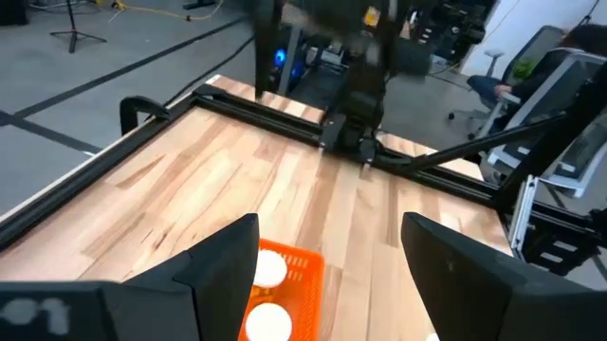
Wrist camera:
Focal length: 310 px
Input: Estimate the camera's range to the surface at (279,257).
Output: Somewhere near 36.3 cm.
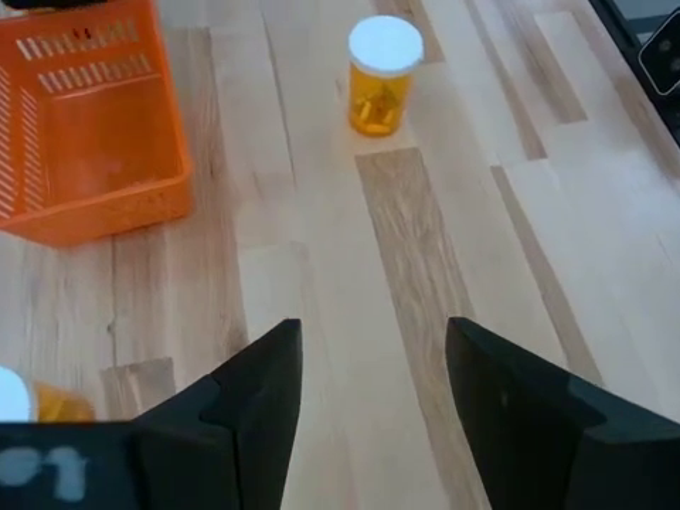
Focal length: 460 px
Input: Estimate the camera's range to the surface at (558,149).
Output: Somewhere near 32.6 cm.
